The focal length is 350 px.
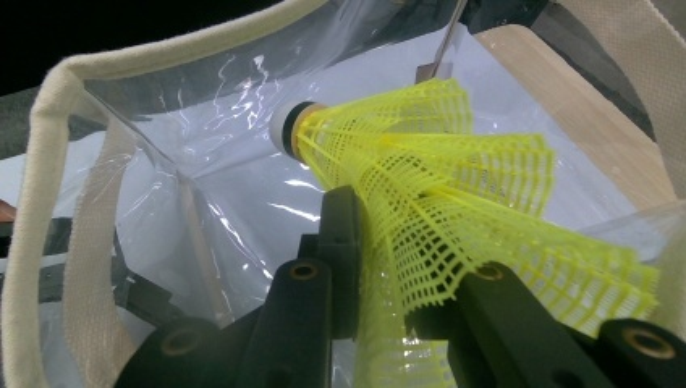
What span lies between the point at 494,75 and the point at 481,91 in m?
0.03

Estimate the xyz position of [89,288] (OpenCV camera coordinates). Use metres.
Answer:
(-0.095, 0.036, 0.131)

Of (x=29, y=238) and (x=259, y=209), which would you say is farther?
(x=259, y=209)

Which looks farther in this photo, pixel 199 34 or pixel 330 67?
pixel 330 67

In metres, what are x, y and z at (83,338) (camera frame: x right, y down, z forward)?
(-0.093, 0.052, 0.125)

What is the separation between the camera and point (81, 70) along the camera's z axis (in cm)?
9.8

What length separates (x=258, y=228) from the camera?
0.916ft

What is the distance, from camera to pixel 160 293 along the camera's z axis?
0.534ft

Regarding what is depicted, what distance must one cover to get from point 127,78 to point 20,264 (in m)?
0.06

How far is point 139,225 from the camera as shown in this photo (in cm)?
28.0

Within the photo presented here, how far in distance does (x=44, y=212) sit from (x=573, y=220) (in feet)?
1.10

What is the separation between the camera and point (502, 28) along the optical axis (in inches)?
17.07

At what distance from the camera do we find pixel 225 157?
12.31 inches

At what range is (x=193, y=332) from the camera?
0.06 m

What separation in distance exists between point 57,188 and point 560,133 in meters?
0.38

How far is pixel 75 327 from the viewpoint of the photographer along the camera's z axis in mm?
124

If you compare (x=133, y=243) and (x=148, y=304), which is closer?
(x=148, y=304)
